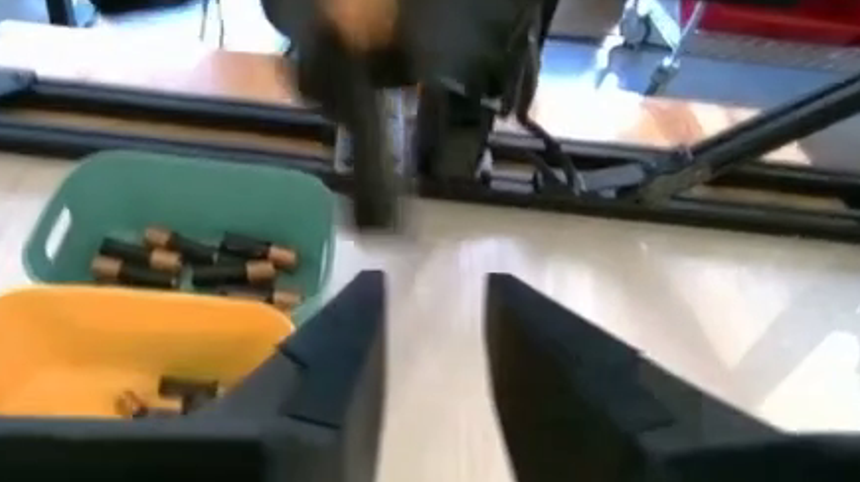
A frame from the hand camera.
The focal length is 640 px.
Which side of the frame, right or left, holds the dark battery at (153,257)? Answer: Left
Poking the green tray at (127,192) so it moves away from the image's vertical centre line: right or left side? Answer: Right
